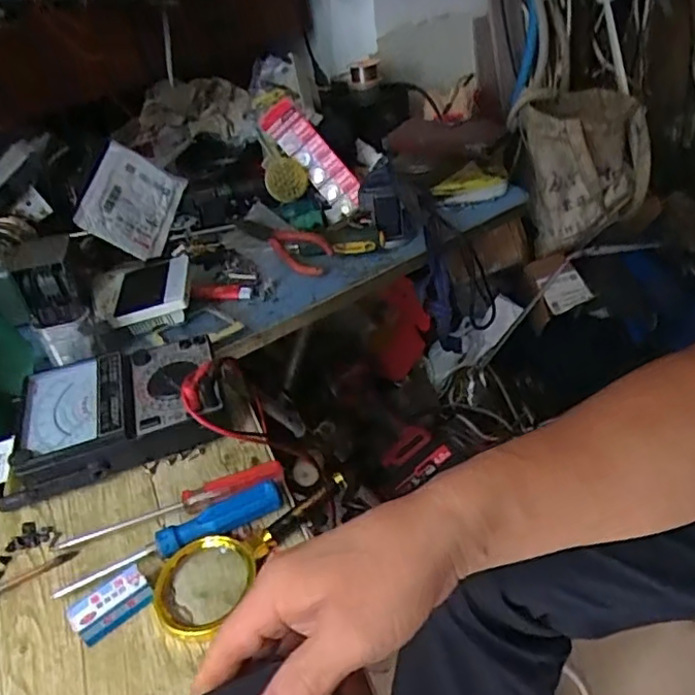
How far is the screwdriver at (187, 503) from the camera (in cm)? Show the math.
Opposite edges: (53, 548), (282, 468)
True span across the view: about 18.2 cm
Apparent span = sqrt((282 - 53)^2 + (548 - 468)^2) = 243 px
Focal length: about 610 px
Distance from the camera = focal length * true span / apparent span = 610 * 18.2 / 243 = 45.7 cm
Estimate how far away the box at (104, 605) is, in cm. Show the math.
Opposite edges: (72, 631), (147, 579)
True span across the view: about 6.0 cm
Apparent span = sqrt((147 - 72)^2 + (631 - 579)^2) = 91 px
Distance from the camera = focal length * true span / apparent span = 610 * 6.0 / 91 = 40.2 cm
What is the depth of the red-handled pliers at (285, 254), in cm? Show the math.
Opposite edges: (235, 224), (324, 270)
True span across the view: about 12.6 cm
Apparent span = sqrt((324 - 235)^2 + (270 - 224)^2) = 100 px
Distance from the camera = focal length * true span / apparent span = 610 * 12.6 / 100 = 76.9 cm
